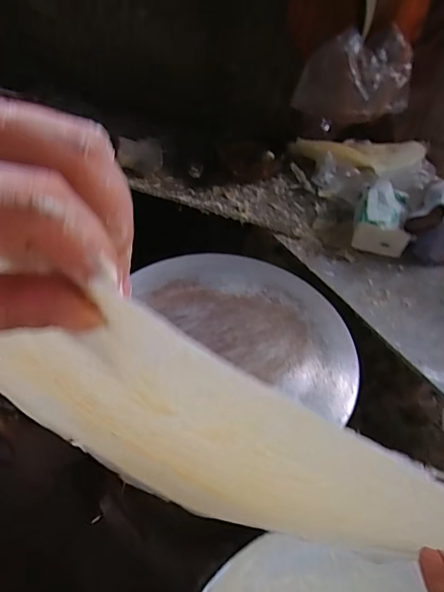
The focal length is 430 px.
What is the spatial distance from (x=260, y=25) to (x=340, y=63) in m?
0.39

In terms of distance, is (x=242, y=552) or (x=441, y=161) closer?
(x=242, y=552)

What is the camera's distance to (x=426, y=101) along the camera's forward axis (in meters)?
0.91

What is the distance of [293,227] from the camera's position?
78.3 centimetres

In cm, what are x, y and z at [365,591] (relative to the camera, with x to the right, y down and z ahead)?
(14.4, 29.9, 43.5)

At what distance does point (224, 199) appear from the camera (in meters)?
0.82

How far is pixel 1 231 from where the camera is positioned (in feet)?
0.33

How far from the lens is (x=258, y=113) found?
1.26 metres

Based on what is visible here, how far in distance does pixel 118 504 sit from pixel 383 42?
3.357 feet

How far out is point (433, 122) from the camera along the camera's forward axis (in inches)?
37.42

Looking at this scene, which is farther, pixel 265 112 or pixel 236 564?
pixel 265 112

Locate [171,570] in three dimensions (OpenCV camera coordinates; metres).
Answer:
(-0.101, 0.551, 0.866)

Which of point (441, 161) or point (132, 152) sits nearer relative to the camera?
point (132, 152)

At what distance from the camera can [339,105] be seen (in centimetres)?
77.2

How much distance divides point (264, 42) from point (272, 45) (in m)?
0.02

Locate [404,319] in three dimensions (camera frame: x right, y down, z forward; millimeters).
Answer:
(277, 36, 654)

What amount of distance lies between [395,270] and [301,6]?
0.66 m

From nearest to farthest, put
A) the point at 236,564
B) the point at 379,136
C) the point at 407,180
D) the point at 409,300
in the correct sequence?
the point at 236,564, the point at 409,300, the point at 407,180, the point at 379,136

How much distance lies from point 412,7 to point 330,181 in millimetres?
339

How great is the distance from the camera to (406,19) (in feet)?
2.65

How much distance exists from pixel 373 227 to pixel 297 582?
20.51 inches

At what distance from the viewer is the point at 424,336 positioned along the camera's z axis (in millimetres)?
634

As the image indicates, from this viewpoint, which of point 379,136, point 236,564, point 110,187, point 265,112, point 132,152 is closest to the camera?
point 110,187
